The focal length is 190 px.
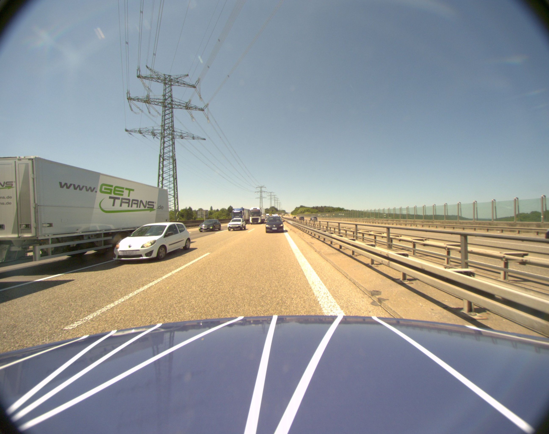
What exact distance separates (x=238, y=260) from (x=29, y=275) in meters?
6.85

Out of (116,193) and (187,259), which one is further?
(116,193)

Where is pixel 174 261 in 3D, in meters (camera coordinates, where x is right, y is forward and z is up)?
(-4.18, 7.95, -1.74)

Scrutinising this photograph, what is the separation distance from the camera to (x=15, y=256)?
6100 mm

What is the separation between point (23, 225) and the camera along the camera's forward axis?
5736 mm

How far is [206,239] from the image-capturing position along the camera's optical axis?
51.3 ft

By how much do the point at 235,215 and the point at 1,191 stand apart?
39.3 meters

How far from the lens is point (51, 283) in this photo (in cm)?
559

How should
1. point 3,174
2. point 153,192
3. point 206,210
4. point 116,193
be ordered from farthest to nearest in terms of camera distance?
point 206,210, point 153,192, point 116,193, point 3,174

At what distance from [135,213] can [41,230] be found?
420 centimetres

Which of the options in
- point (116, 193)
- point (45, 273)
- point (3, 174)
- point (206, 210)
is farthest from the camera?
point (206, 210)

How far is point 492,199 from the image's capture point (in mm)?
21565

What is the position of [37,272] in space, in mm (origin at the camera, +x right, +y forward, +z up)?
(-8418, 6827, -1894)

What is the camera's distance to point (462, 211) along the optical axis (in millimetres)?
25525

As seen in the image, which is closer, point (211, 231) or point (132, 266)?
point (132, 266)

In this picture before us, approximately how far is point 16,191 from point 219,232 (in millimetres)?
16862

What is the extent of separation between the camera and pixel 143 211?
34.7ft

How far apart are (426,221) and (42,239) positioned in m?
40.2

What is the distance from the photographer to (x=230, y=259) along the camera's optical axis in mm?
7830

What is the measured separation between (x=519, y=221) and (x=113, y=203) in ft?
110

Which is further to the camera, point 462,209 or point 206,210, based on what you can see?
point 206,210

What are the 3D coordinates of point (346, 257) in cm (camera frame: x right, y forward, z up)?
(259, 700, -140)

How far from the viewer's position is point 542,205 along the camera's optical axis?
17.6 metres
